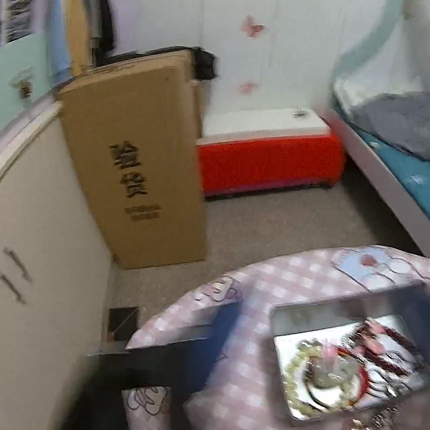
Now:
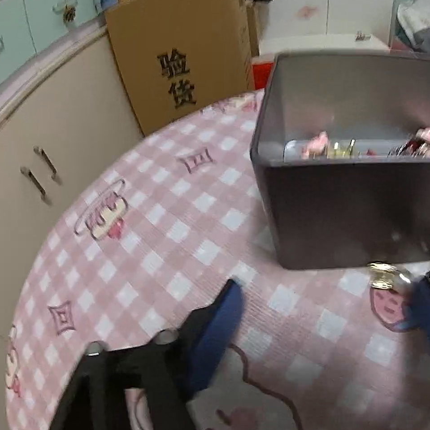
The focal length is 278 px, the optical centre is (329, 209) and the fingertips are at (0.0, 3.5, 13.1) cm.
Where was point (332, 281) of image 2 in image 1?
out of view
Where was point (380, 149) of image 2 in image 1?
[335, 336]
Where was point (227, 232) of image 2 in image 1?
[253, 409]
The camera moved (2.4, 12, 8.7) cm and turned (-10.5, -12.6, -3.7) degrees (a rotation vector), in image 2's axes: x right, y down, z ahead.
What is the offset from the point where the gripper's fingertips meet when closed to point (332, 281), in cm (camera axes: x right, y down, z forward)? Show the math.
In image 1: out of view, so can't triangulate
Depth by eye ≈ 12.6 cm
Right of the camera = (x − centre x) × depth / focal length = (332 − 329) × 12.6 / 278 = 0.1 cm
Down from the camera = (y − centre y) × depth / focal length = (281 − 209) × 12.6 / 278 = 3.3 cm
Offset = (right, down, depth) − fingertips = (0.1, 3.3, 12.6) − (0.0, 3.5, 13.1) = (0.1, -0.2, -0.5) cm
Between the fingers? yes
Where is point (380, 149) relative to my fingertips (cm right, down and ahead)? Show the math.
In image 1: (335, 336)
Lens distortion: too large to triangulate
Depth by eye ≈ 17.8 cm
Right of the camera = (x − centre x) × depth / focal length = (380 − 329) × 17.8 / 278 = 3.3 cm
Down from the camera = (y − centre y) × depth / focal length = (149 − 209) × 17.8 / 278 = -3.8 cm
Offset = (right, down, depth) − fingertips = (3.3, -3.8, 17.8) − (0.0, 3.5, 13.1) = (3.3, -7.3, 4.7) cm
Between the fingers? no
